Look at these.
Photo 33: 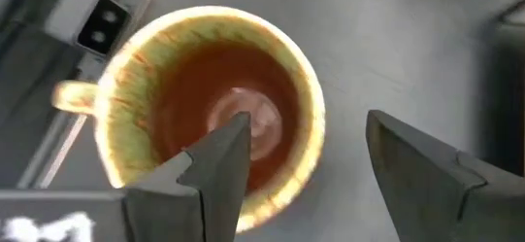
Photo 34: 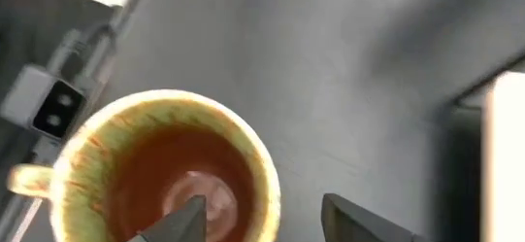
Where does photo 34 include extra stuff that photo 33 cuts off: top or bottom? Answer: top
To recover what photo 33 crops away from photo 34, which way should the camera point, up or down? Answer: up
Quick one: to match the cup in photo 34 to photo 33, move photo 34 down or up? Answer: up
